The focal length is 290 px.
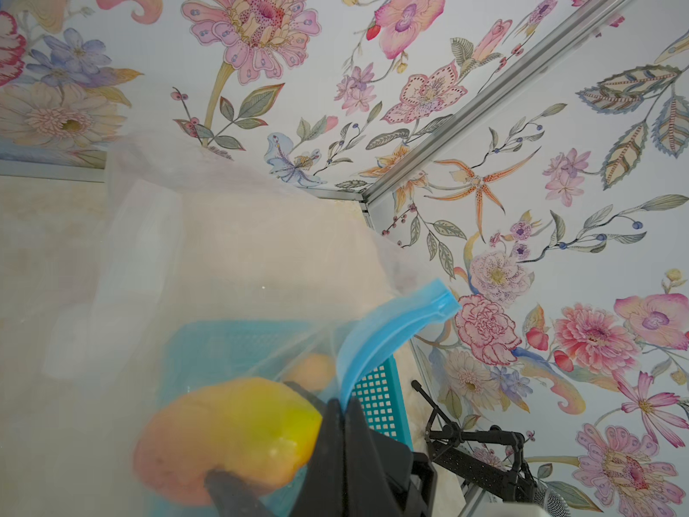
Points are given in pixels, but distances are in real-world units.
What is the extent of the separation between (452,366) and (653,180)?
50.9cm

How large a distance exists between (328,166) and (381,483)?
0.642 meters

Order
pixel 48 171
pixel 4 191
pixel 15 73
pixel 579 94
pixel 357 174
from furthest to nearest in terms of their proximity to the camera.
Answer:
pixel 357 174, pixel 579 94, pixel 48 171, pixel 4 191, pixel 15 73

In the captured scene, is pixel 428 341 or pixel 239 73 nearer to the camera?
pixel 239 73

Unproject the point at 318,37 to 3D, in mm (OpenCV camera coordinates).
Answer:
(-35, -268, 369)

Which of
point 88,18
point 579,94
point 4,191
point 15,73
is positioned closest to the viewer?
point 88,18

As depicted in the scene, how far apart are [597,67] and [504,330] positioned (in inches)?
19.14

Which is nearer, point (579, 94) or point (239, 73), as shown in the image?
point (239, 73)

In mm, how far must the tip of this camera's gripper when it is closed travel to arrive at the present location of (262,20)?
391

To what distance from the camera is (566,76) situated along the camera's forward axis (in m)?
0.525

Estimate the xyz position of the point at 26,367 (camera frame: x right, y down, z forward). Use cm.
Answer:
(-33.9, 10.8, 31.0)

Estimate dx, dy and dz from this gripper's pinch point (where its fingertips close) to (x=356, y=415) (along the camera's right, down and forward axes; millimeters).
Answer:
(3, -6, -11)

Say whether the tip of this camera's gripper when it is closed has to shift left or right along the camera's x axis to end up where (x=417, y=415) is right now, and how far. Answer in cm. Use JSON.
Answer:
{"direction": "right", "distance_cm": 15.9}

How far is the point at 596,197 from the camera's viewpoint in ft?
1.675

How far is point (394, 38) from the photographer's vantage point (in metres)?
0.413

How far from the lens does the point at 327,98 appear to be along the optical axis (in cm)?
47.0

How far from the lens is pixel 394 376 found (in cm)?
50.0

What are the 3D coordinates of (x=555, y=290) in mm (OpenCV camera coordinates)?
(409, 57, 565)

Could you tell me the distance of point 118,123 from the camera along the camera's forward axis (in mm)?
380

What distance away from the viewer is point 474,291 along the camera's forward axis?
0.677 metres

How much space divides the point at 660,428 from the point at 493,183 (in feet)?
1.574

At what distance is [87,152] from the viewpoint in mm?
404

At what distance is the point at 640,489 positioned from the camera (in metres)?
0.501

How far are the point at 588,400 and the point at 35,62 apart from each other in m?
0.914

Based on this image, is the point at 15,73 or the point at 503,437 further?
the point at 503,437

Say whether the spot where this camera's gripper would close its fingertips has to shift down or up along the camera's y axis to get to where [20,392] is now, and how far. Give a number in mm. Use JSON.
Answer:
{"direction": "down", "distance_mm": 82}

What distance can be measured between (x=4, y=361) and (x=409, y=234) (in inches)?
29.14
